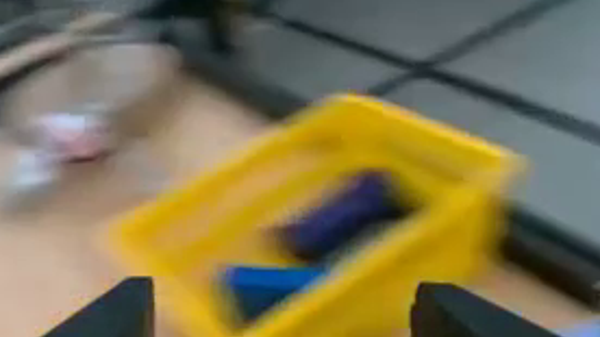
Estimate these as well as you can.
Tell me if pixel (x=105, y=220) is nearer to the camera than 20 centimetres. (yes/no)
No.
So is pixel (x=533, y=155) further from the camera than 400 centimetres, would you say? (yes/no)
No.
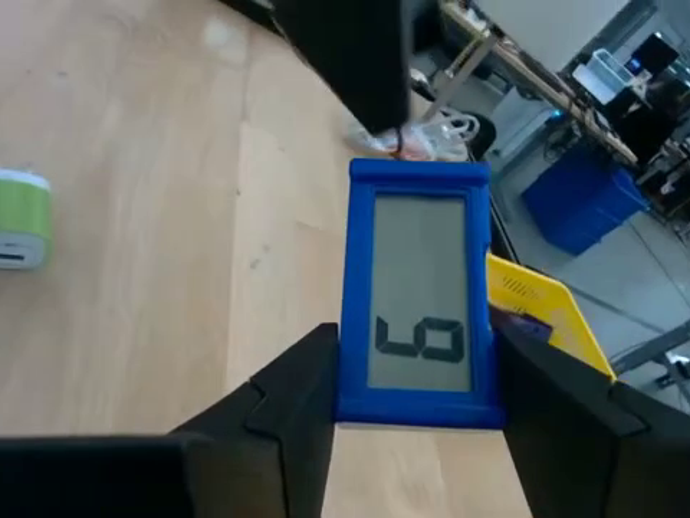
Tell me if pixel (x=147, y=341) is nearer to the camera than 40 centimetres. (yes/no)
Yes.
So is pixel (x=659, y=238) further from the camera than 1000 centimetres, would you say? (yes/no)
No.
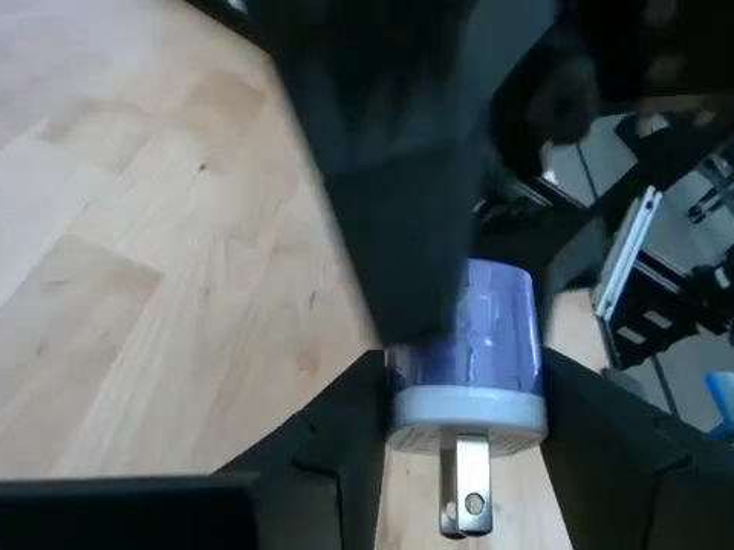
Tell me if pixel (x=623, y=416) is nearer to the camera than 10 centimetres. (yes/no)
Yes.
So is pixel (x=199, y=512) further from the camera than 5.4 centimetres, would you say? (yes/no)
No.
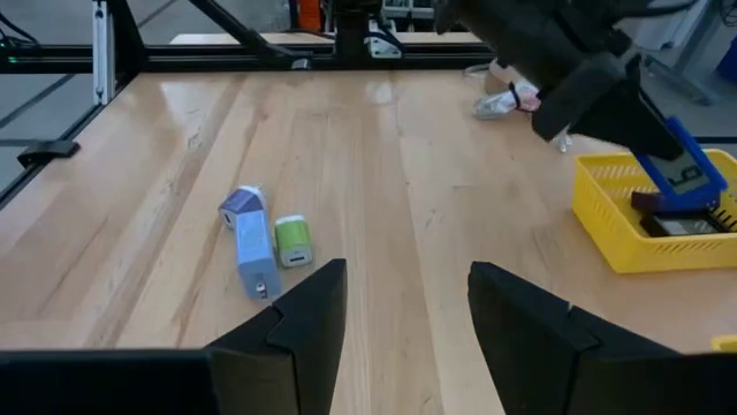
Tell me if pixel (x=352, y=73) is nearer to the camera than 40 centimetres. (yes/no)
No.
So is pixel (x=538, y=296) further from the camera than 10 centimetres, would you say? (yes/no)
No.
